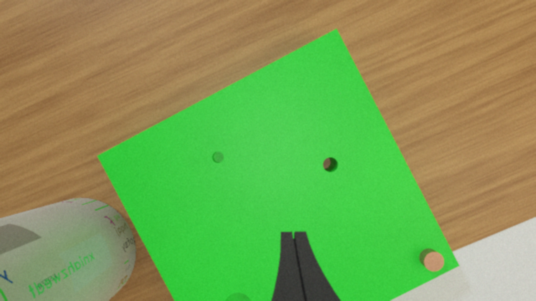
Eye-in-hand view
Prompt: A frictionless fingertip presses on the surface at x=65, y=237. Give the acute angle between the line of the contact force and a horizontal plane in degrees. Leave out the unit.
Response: 0

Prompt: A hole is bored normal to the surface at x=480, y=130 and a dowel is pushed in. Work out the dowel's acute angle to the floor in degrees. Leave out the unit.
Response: 90

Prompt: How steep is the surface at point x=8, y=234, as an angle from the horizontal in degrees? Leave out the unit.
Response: 90

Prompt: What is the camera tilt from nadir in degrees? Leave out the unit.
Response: 2

